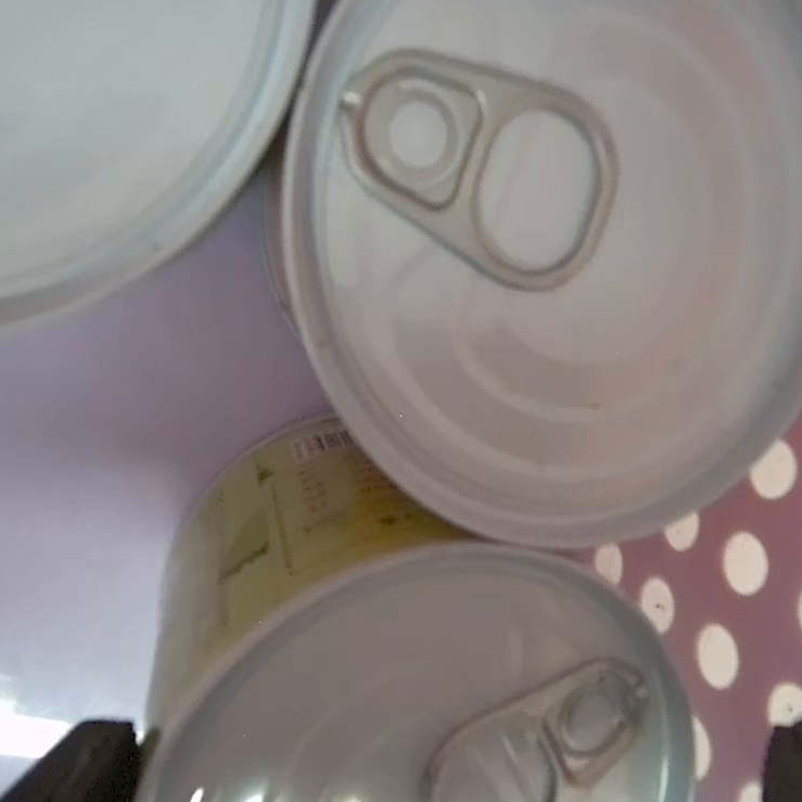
(1) To grasp the pull-tab seen at (427, 99), what opening width is needed, in centimeters?
Solution: 2.0 centimetres.
(2) The pull-tab seen at (427, 99) length?
(A) 1.5 centimetres
(B) 0.7 centimetres
(C) 3.2 centimetres
Solution: (C)
